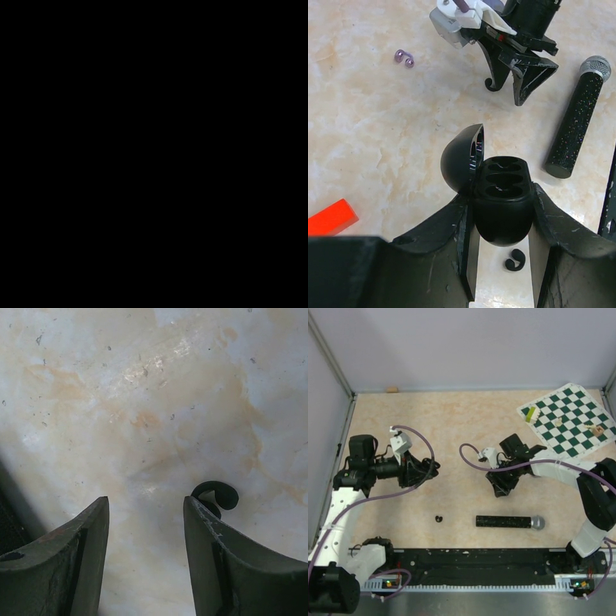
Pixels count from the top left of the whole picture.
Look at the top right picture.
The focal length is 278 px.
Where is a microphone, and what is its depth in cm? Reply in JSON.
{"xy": [576, 118], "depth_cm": 41.3}
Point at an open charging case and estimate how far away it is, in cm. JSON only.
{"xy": [502, 186], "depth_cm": 11.9}
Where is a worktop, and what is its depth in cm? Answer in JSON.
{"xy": [323, 128], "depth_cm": 35.3}
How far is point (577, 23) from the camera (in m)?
0.56
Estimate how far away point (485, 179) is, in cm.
11.8
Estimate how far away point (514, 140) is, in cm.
41.3
